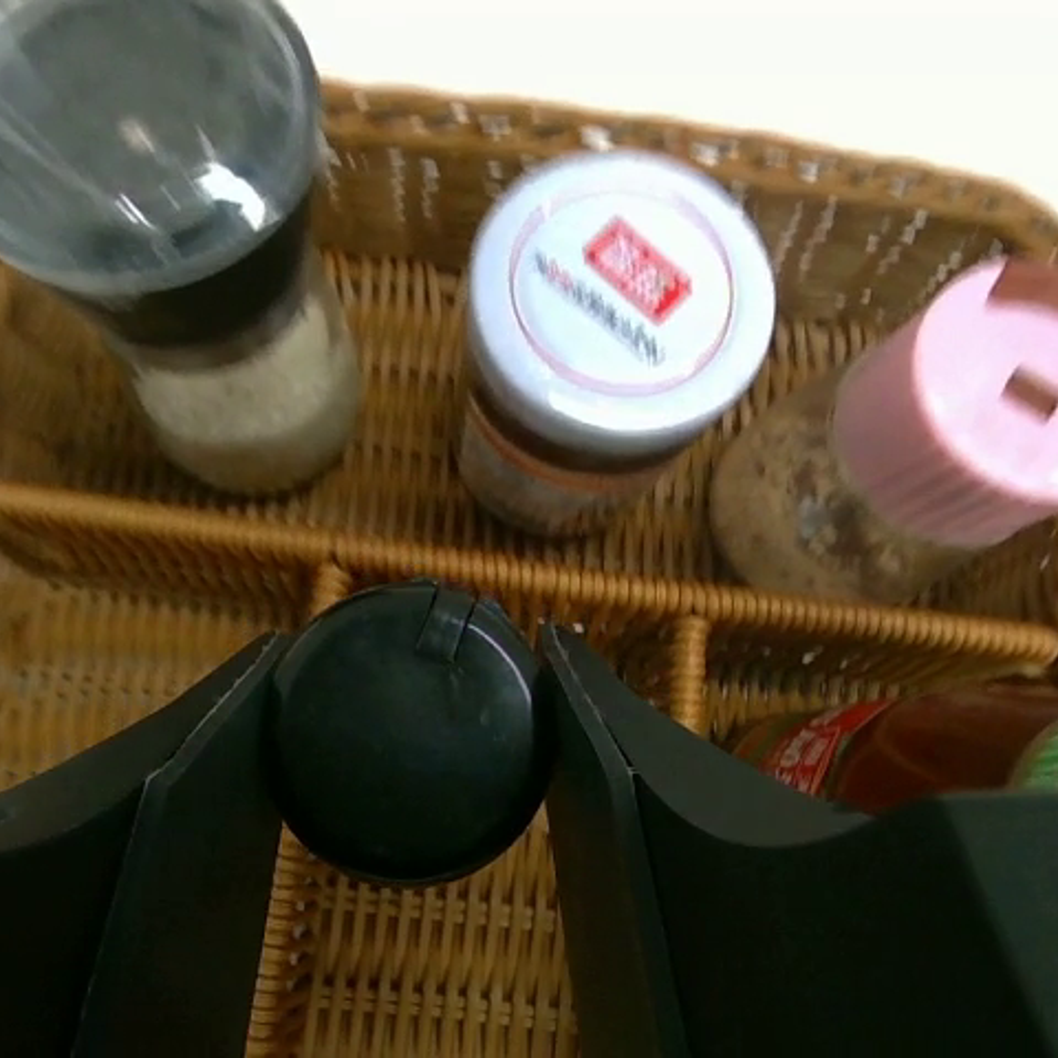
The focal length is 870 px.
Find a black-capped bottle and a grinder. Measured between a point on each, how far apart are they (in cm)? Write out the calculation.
Black-capped bottle: pixel (408, 761), depth ≈ 11.3 cm
Grinder: pixel (133, 153), depth ≈ 13.4 cm
Gap across the image ≈ 9.9 cm
Depth gap = 13.4 − 11.3 = 2.1 cm
Total distance = √(gap across the image² + depth gap²) = √(9.9² + 2.1²) = 10.1 cm
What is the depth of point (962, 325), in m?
0.156
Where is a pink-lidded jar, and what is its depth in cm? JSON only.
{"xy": [1012, 406], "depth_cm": 15.3}
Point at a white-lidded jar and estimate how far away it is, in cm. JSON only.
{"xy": [618, 276], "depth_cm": 17.1}
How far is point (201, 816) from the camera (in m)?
0.091
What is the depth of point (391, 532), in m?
0.254
